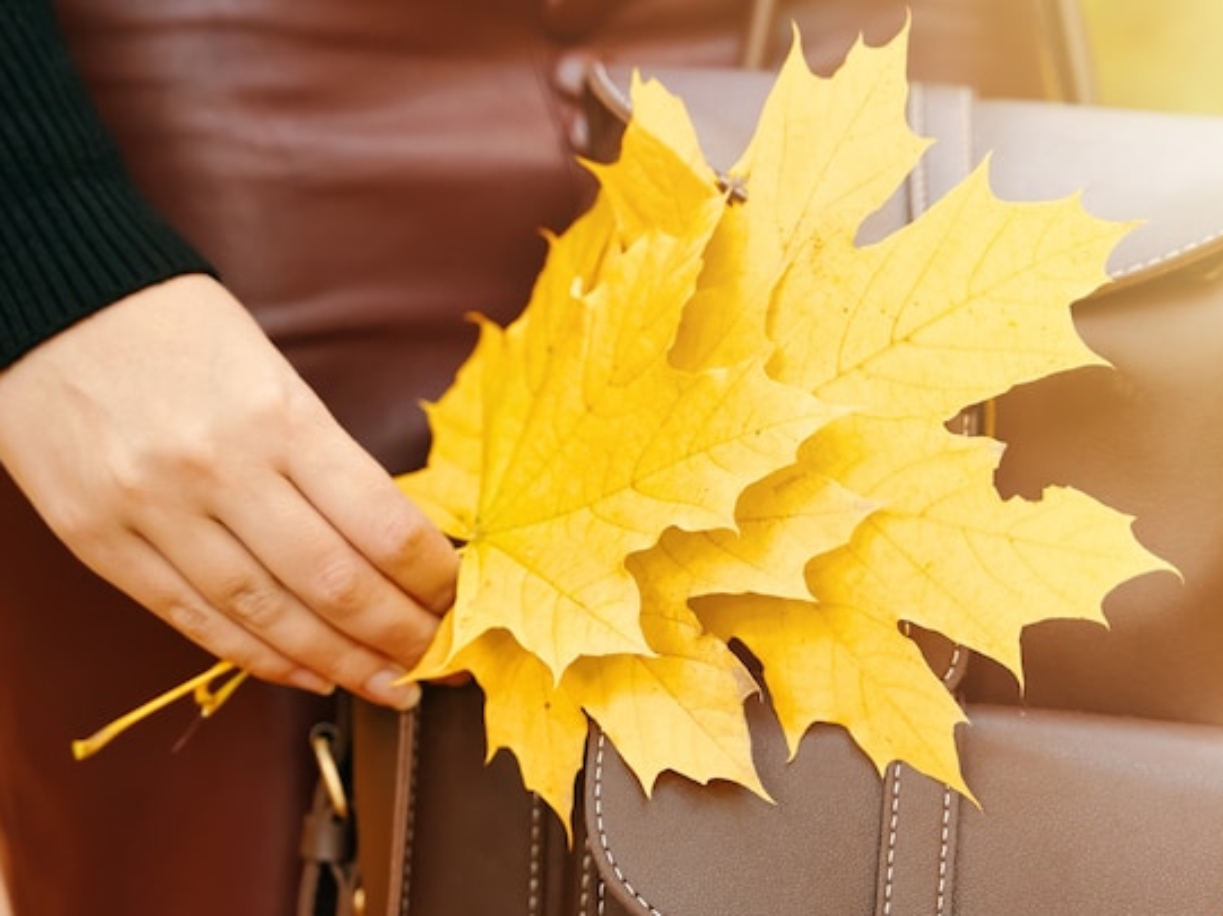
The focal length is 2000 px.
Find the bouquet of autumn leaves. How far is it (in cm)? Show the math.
Pixel: (756, 451)
Edges: (493, 749), (991, 197)
Apparent span = √((991 - 493)² + (749 - 197)²) = 743 px
Actual span ≈ 20.4 cm
Depth = focal length × actual span / apparent span = 2000 × 20.4 / 743 = 54.9 cm
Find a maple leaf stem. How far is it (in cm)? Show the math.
Pixel: (161, 702)
Edges: (71, 752), (247, 672)
Apparent span = √((247 - 71)² + (752 - 672)²) = 193 px
Actual span ≈ 5.8 cm
Depth = focal length × actual span / apparent span = 2000 × 5.8 / 193 = 60.1 cm
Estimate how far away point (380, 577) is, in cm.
57.3
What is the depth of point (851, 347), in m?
0.550
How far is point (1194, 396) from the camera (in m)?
0.584
